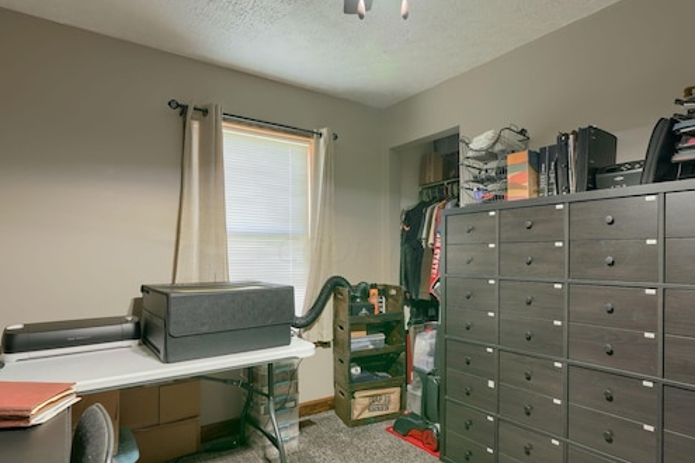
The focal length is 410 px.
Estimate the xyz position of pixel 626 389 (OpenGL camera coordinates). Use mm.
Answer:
(1155, -654, -1593)

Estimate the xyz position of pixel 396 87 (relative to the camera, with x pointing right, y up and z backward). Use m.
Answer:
(0.40, 1.14, -3.28)

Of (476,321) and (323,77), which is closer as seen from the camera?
(476,321)

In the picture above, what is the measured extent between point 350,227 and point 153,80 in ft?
5.79

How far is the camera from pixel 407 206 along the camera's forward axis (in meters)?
3.80

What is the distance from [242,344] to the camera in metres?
2.08

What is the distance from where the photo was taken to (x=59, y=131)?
2.44 meters

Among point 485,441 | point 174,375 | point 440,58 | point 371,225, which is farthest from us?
point 371,225

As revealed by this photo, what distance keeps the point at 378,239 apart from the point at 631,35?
2264 millimetres

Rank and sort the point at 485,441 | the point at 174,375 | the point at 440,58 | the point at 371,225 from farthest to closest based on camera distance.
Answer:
the point at 371,225 > the point at 440,58 > the point at 485,441 > the point at 174,375

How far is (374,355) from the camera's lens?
315 cm

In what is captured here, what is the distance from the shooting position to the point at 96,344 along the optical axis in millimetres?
2133

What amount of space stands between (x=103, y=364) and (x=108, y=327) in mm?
372

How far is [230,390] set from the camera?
292 cm

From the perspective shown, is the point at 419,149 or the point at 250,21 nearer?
the point at 250,21

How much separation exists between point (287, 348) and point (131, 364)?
0.72 metres

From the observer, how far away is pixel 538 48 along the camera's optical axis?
8.18ft

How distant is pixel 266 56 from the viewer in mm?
2806

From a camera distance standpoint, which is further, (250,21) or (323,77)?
(323,77)

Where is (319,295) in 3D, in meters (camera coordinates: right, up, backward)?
(-0.21, -0.51, -3.17)

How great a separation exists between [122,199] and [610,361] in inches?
110

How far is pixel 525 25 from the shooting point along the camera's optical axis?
2.35 metres

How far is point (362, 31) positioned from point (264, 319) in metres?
1.75
